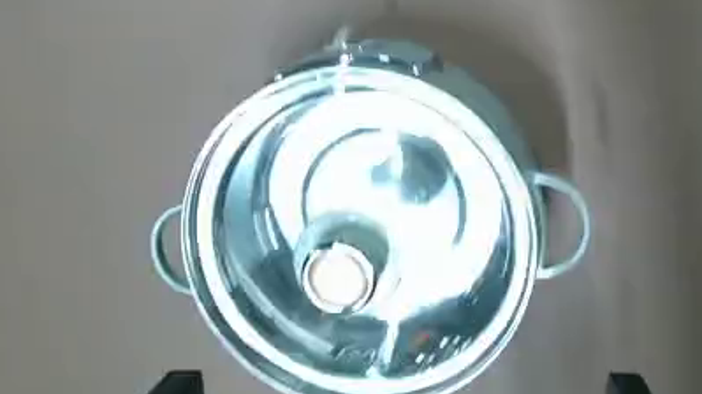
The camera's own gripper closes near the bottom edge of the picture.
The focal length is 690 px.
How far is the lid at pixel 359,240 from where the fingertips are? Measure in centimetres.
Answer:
26.8cm
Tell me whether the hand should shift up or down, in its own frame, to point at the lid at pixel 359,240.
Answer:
down
